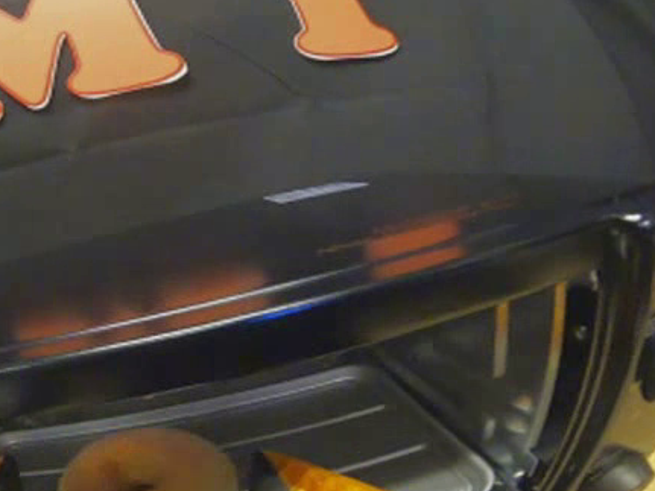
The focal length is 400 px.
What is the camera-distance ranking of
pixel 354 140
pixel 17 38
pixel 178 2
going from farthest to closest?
pixel 354 140 → pixel 178 2 → pixel 17 38

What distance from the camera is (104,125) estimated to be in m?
0.517

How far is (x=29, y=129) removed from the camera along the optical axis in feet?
1.482

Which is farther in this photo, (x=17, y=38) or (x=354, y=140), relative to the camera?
(x=354, y=140)

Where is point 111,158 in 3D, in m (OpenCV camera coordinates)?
(-0.314, -0.141, 0.529)

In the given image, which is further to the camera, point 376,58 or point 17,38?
point 376,58

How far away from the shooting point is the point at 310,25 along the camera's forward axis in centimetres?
68.6

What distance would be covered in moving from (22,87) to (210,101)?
0.986 ft

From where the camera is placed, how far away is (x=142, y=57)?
537 millimetres

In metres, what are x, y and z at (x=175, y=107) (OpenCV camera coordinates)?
(-0.218, -0.225, 0.575)

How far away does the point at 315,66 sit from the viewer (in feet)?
2.295

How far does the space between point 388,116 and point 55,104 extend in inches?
24.47

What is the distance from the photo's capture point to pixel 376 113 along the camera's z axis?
775mm

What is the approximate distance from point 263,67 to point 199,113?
0.502ft

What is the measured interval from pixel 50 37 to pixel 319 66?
1.536 feet

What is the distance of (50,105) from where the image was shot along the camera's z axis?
46.6 cm

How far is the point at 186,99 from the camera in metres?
0.583
